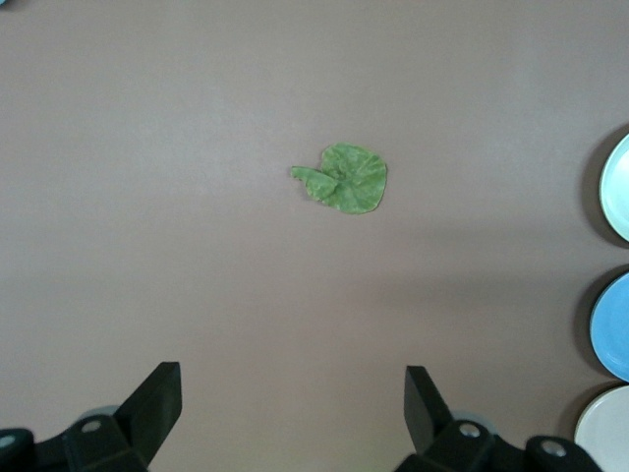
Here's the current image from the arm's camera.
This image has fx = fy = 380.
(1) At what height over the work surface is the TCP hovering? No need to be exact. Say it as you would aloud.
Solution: forty-five centimetres
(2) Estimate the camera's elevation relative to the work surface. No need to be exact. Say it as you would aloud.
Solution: sixty-one centimetres
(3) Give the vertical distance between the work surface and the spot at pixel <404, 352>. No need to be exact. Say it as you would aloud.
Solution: zero centimetres
